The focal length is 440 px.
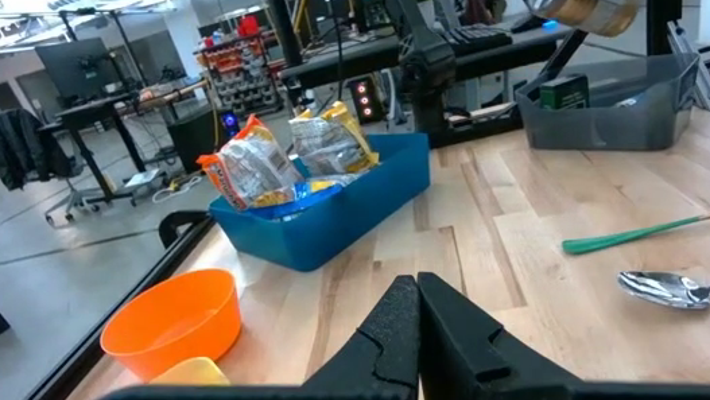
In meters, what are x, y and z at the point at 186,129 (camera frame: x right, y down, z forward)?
(-1.566, -0.650, 4.152)

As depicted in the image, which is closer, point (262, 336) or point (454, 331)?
point (454, 331)

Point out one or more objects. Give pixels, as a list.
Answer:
- bin (612, 104)

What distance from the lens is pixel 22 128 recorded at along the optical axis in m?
3.609

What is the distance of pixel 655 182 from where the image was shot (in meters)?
0.438

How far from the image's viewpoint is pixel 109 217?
408.0 centimetres

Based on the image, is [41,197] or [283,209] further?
[41,197]

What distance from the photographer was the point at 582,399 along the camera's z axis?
3.4 centimetres

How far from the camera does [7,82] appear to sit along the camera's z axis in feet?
15.619

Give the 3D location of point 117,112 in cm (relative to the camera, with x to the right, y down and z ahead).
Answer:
(-206.4, -76.1, 389.9)

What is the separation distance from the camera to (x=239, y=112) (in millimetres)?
4946

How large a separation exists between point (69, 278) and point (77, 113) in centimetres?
140.8

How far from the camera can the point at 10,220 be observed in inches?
198.60

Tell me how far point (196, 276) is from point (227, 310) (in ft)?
0.258

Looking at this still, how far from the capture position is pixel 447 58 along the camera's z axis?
26.70 inches

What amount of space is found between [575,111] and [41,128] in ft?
13.904

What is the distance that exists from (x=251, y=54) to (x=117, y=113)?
152.3 cm

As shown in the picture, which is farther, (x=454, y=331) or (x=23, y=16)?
(x=23, y=16)
